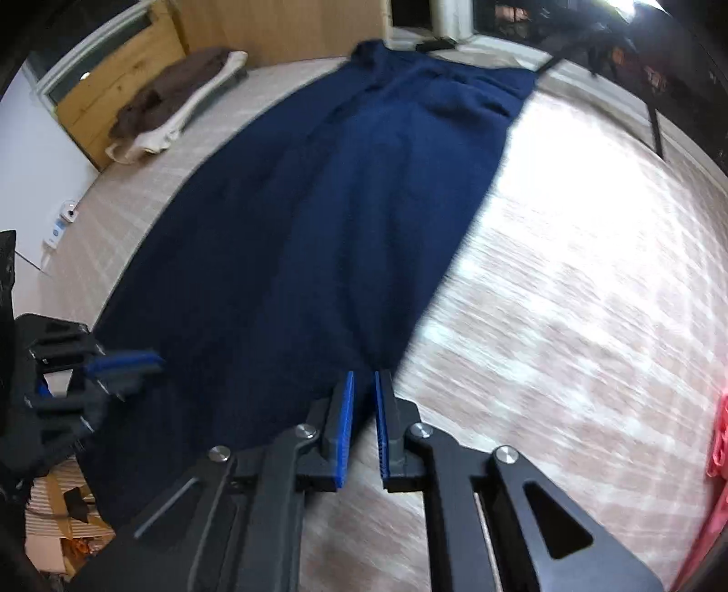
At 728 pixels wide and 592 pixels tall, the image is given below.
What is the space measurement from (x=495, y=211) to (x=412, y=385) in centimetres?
11.7

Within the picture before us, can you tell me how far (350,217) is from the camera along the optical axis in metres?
0.150

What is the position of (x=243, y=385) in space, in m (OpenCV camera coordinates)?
(-0.062, 0.041, 0.128)

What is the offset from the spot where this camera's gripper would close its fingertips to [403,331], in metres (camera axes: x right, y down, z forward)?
(0.017, -0.023, 0.004)

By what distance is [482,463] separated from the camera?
0.063 meters

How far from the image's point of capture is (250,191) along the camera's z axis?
183 millimetres

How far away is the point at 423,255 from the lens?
5.54 inches

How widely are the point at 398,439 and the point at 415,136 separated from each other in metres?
0.184

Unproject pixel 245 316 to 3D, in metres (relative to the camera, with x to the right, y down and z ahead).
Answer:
(-0.065, 0.007, 0.141)

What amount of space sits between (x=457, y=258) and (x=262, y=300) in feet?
0.356

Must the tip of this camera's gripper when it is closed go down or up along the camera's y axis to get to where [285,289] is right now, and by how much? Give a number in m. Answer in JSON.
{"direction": "up", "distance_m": 0.043}

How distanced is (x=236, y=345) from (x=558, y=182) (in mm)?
239

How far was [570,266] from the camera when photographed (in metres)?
0.135

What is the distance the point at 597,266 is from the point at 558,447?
111 millimetres

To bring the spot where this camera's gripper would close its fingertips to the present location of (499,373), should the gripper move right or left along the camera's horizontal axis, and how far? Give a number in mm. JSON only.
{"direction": "right", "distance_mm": 66}

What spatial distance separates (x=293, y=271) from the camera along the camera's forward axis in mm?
144

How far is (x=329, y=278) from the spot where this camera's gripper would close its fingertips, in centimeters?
5.4

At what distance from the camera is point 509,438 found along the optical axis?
113 mm

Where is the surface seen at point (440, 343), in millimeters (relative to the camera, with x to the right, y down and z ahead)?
(38, 20, 136)

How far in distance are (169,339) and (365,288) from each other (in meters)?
0.136

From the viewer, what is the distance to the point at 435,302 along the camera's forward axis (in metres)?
0.140

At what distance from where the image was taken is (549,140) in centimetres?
17.3

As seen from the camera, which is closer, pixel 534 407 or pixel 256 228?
pixel 534 407

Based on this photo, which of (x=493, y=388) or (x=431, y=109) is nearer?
(x=493, y=388)

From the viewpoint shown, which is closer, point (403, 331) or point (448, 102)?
point (403, 331)
